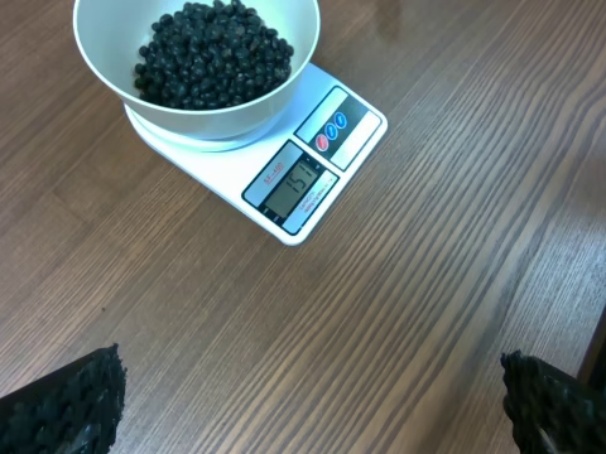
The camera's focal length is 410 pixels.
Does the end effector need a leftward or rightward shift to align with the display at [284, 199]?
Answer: Should be left.
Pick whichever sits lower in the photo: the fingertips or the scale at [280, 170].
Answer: The fingertips are lower in the photo.
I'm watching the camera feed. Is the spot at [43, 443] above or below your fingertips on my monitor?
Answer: In the image, the spot at [43, 443] is below the fingertips.
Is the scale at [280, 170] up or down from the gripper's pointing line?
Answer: It's down.
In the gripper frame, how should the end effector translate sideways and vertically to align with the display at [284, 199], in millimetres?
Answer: It's 32 mm left and 54 mm down.
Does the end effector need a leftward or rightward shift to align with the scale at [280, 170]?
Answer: Should be left.
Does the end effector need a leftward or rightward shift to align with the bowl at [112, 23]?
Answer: Should be left.
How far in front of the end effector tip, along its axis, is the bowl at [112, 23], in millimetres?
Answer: Approx. 271 mm.
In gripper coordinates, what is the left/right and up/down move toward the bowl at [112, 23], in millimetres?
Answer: Move 158 mm left and 77 mm up.
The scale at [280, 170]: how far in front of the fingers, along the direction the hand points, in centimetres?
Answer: Something like 25.6 cm.
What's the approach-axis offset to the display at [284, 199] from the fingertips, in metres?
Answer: Approximately 0.240 m.
